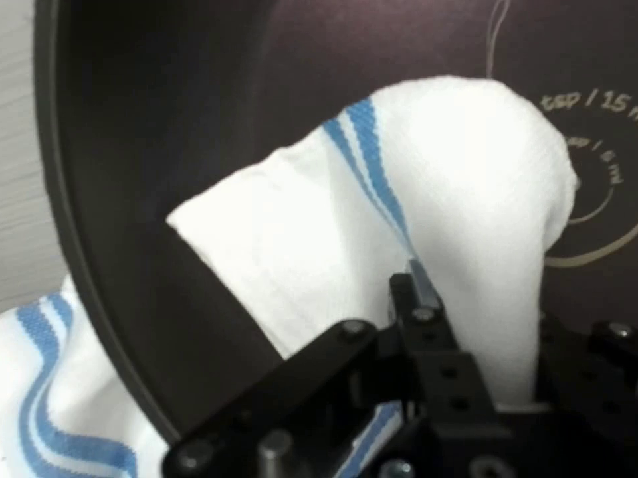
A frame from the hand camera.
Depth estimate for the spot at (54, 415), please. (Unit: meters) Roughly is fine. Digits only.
0.21
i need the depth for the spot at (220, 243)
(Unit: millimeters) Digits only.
183
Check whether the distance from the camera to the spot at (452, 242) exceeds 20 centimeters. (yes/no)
No.
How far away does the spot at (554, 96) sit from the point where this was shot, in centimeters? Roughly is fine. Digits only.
16
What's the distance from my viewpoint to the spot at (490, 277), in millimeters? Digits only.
120
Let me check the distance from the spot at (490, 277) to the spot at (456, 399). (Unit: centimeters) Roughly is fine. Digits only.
4
